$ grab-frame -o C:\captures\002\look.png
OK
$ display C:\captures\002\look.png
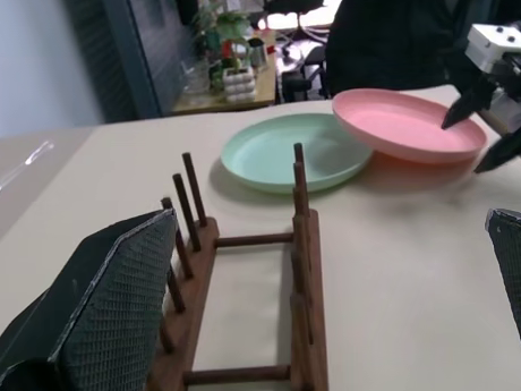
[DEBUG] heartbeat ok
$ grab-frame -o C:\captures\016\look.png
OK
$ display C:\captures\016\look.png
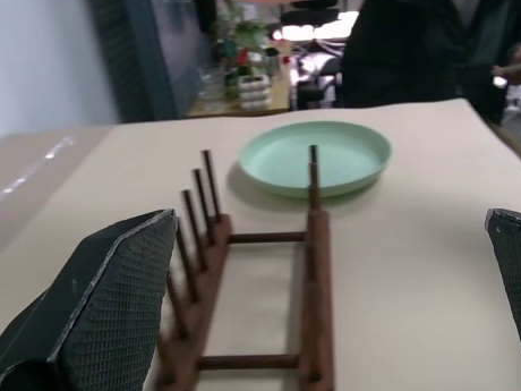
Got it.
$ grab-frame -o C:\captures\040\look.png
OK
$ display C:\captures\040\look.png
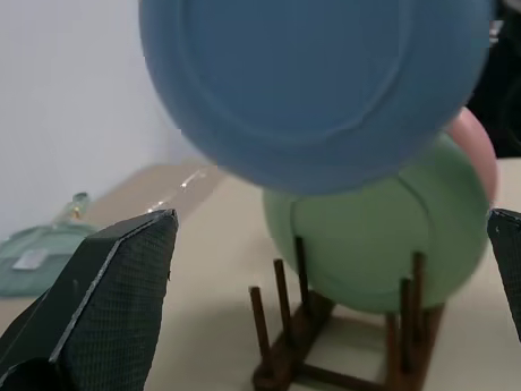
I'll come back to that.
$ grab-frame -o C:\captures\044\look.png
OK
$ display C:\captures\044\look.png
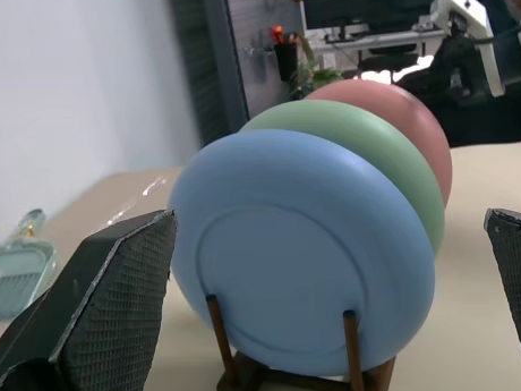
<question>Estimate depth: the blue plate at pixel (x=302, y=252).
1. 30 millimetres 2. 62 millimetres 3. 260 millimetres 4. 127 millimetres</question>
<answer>3. 260 millimetres</answer>
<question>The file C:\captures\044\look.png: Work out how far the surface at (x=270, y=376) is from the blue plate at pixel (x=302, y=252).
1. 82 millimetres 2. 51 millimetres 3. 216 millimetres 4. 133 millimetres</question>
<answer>4. 133 millimetres</answer>
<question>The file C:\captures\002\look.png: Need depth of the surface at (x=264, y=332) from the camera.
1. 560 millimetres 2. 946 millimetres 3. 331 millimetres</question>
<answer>3. 331 millimetres</answer>
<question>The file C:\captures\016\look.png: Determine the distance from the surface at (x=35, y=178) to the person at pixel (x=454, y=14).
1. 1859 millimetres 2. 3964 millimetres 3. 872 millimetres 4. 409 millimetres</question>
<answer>3. 872 millimetres</answer>
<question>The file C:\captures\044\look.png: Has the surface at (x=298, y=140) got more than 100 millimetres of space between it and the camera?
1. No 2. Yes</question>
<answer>2. Yes</answer>
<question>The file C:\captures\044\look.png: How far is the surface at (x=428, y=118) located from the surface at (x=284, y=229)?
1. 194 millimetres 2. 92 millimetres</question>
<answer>1. 194 millimetres</answer>
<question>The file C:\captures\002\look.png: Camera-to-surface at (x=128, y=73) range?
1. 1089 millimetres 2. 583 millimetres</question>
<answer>1. 1089 millimetres</answer>
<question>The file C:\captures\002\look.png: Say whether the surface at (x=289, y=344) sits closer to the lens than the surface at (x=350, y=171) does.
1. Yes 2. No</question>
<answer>1. Yes</answer>
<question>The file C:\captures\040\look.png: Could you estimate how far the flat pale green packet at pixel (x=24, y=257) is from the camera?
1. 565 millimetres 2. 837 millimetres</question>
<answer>1. 565 millimetres</answer>
